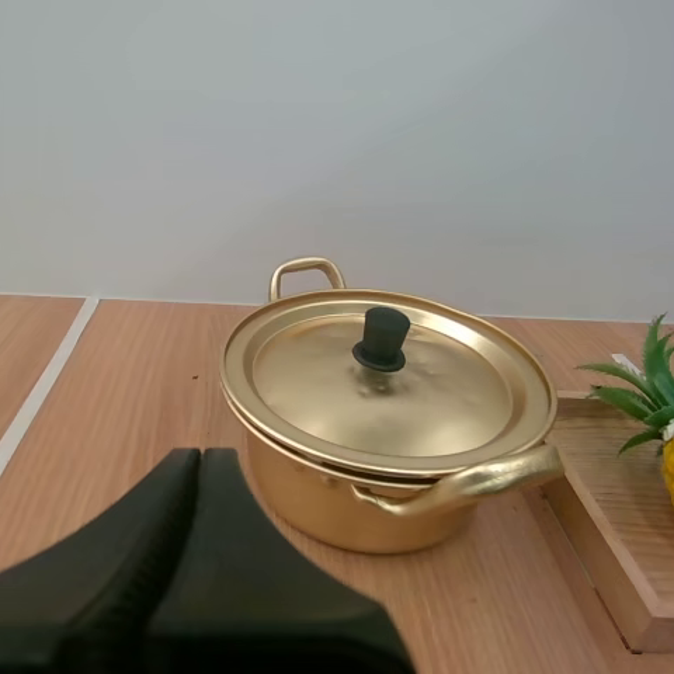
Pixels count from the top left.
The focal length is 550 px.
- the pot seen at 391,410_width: 15.7 cm
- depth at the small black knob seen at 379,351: 27.6 cm
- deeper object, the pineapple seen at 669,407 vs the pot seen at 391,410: The pineapple
